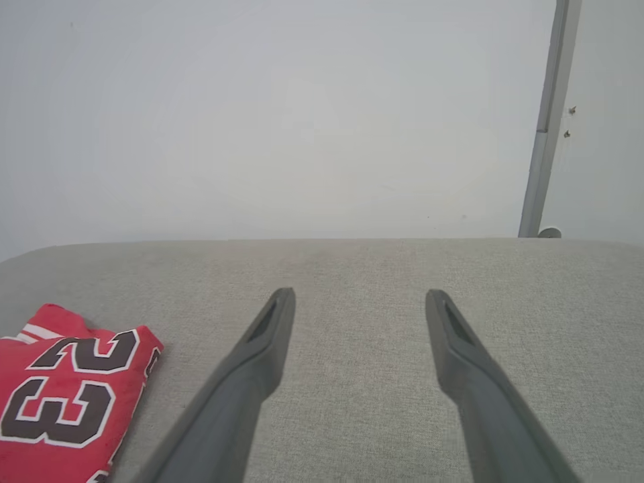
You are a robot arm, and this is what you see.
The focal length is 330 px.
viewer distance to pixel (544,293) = 30 centimeters
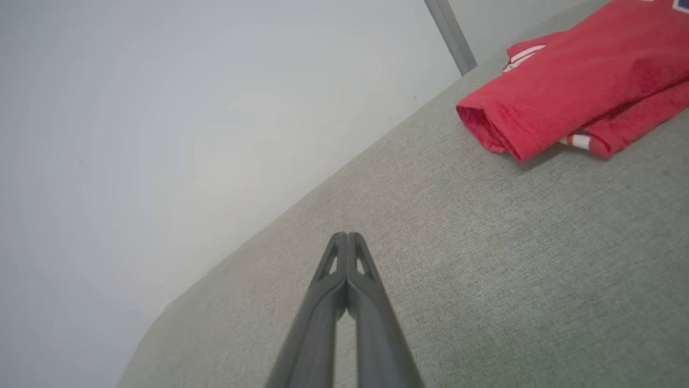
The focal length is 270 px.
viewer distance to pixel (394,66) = 51 centimeters
